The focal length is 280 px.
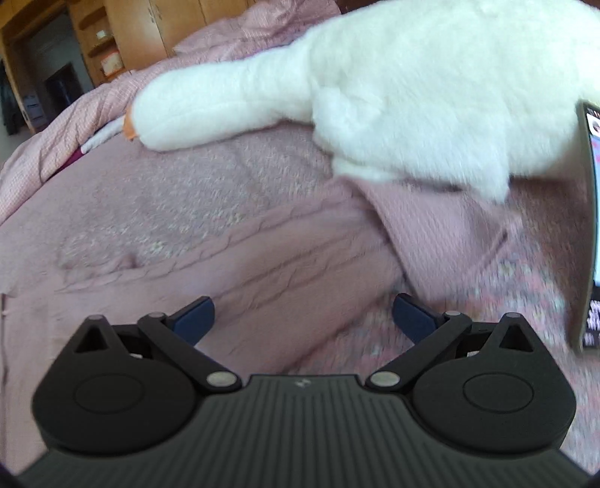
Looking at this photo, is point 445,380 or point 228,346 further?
point 228,346

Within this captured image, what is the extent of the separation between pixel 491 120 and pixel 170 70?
919mm

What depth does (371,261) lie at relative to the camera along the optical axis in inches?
5.89

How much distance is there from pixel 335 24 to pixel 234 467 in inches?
11.60

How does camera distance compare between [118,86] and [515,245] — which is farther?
[118,86]

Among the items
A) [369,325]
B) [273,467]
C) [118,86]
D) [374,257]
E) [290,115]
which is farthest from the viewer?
[118,86]

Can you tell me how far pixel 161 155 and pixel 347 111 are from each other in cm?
30.4

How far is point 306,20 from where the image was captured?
768mm

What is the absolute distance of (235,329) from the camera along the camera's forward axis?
139mm

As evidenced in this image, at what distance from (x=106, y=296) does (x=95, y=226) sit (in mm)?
164

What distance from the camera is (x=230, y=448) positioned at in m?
0.036

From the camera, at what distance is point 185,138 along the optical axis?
0.331 metres

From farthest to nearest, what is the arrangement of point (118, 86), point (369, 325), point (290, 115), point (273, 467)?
1. point (118, 86)
2. point (290, 115)
3. point (369, 325)
4. point (273, 467)

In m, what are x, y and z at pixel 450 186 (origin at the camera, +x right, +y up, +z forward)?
(0.101, 0.033, 0.175)

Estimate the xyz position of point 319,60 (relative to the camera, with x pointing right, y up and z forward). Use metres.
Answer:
(0.013, 0.154, 0.214)

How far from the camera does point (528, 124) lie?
0.424ft

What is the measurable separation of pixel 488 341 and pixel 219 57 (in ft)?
3.267

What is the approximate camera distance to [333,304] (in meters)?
0.137

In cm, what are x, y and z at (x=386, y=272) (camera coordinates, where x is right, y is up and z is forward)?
(4.3, -2.1, 14.4)

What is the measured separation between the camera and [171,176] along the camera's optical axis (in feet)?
0.978

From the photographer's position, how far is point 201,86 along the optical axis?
28.9cm

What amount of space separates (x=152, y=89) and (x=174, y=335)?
1.238 ft
